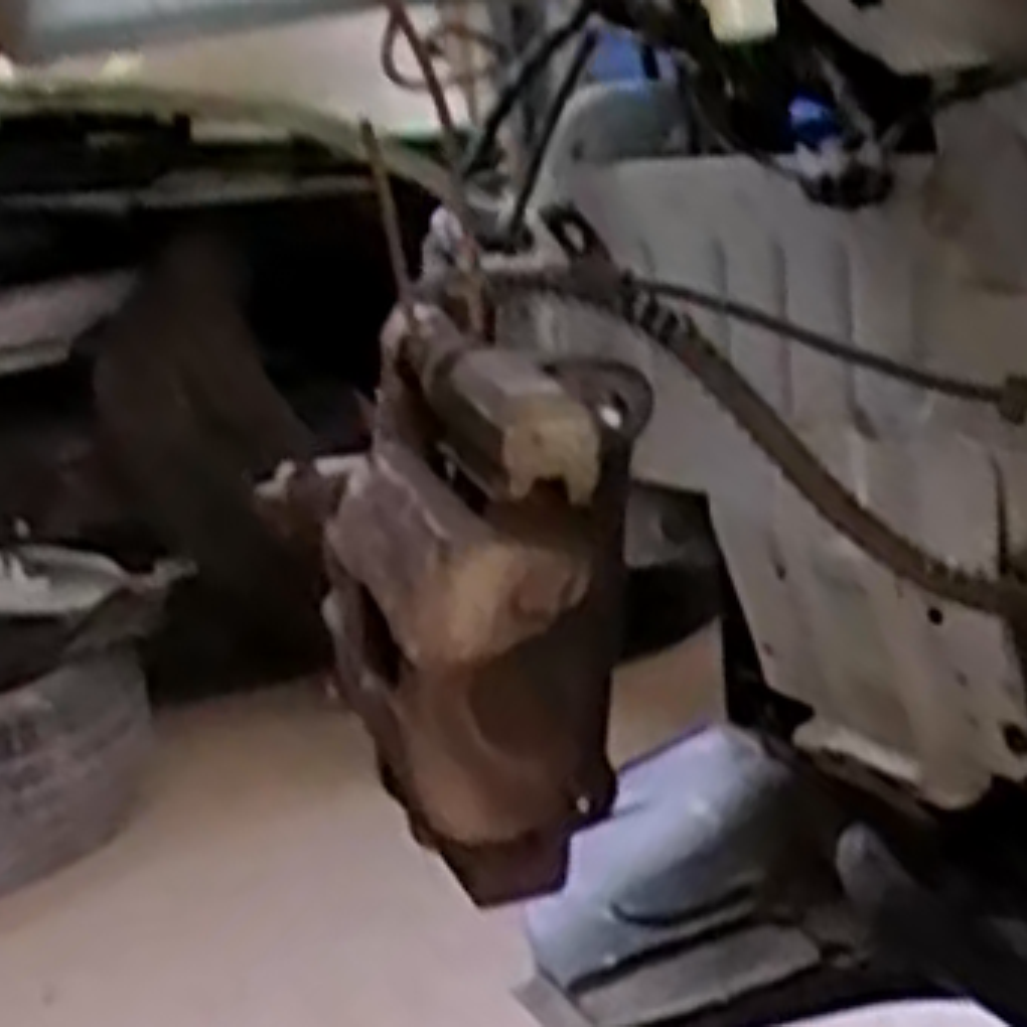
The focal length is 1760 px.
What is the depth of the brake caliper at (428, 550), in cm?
55.1
